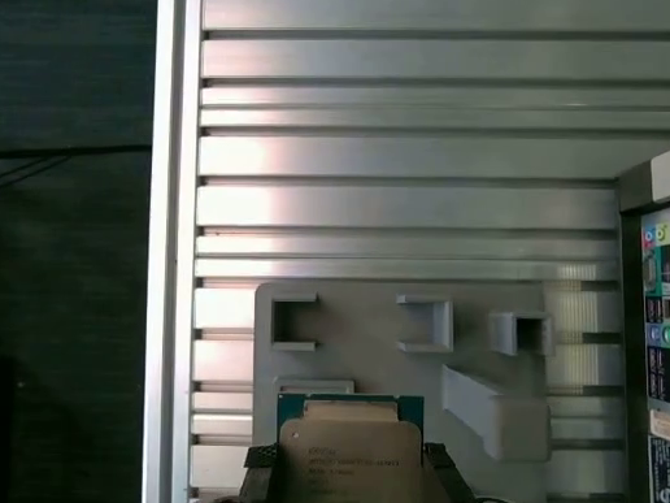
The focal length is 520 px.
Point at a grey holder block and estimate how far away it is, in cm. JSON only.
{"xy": [512, 425], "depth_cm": 24.4}
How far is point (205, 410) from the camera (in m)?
0.39
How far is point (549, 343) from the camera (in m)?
0.34
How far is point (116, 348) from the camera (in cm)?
123.8
